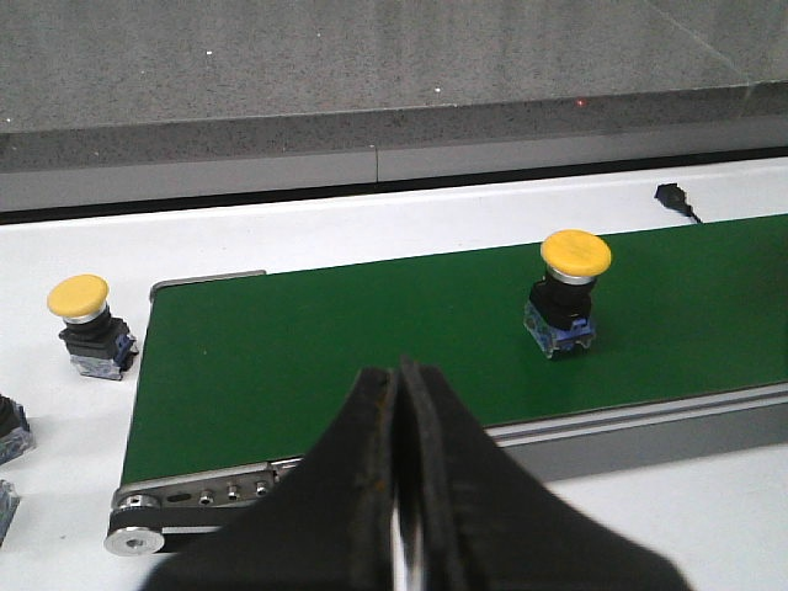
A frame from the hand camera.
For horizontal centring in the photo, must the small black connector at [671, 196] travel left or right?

left

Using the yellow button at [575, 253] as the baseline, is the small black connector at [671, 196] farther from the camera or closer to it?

farther

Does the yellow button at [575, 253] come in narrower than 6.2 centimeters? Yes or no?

Yes.

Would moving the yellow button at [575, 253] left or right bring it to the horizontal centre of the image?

left

